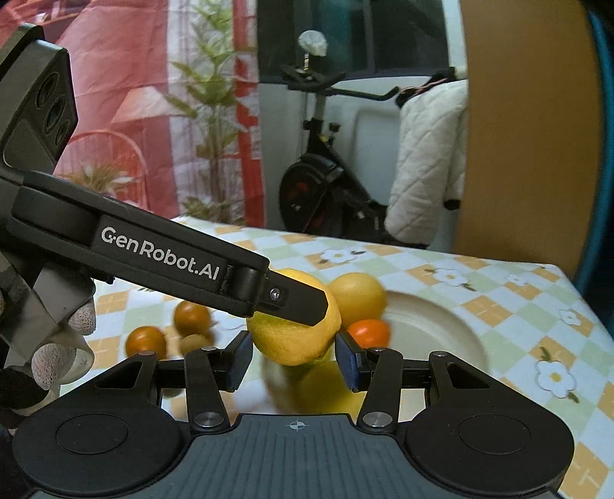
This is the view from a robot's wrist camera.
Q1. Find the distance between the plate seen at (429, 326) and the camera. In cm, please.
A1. ~26.4 centimetres

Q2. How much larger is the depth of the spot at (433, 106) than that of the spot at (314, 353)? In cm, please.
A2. ~47.6 centimetres

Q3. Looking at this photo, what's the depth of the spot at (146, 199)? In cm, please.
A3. ~92.2 centimetres

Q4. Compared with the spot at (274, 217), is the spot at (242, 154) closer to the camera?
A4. yep

